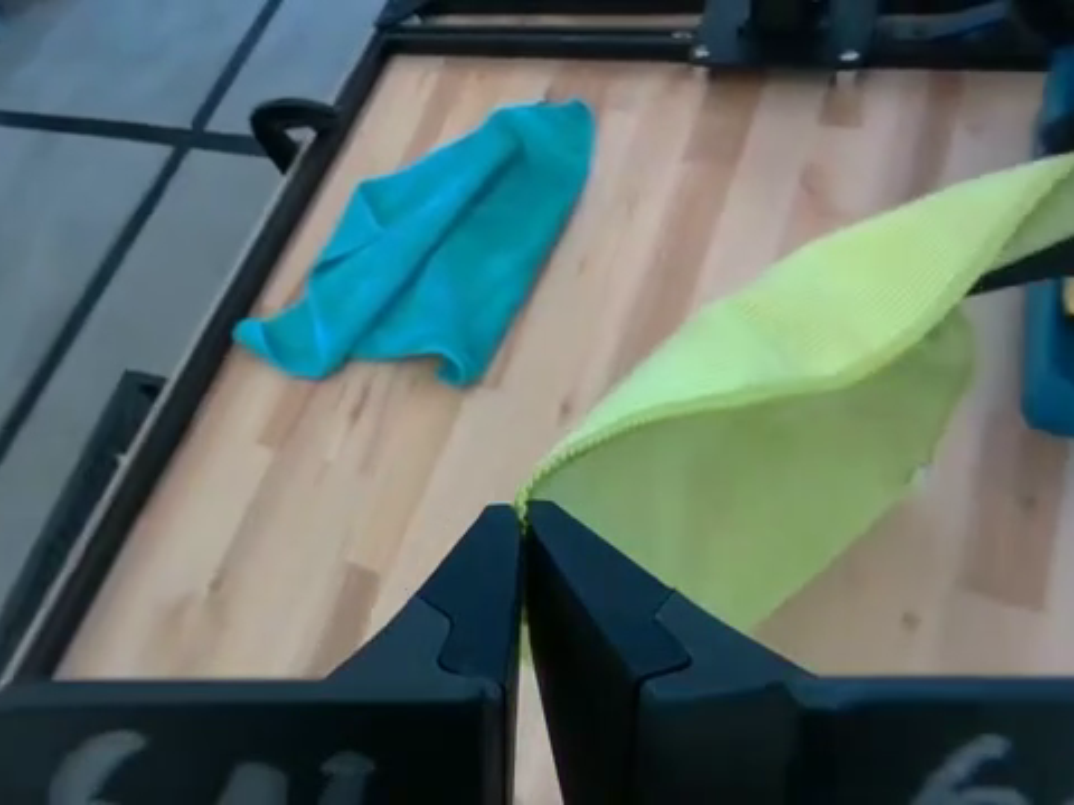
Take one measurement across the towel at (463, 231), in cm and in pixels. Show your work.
True size ≈ 28.4 cm
Edge pixels: (354, 356), (576, 102)
Size in pixels = √((576 − 354)² + (356 − 102)²) = 337 px
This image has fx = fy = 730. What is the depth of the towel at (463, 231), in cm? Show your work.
Depth = focal length × true size / size in pixels = 730 × 28.4 / 337 = 61.5 cm
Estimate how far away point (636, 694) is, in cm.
5.8
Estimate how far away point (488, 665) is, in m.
0.060
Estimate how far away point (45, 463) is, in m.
1.853
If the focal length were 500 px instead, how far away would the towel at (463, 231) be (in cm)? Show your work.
Depth = focal length × true size / size in pixels = 500 × 28.4 / 337 = 42.1 cm
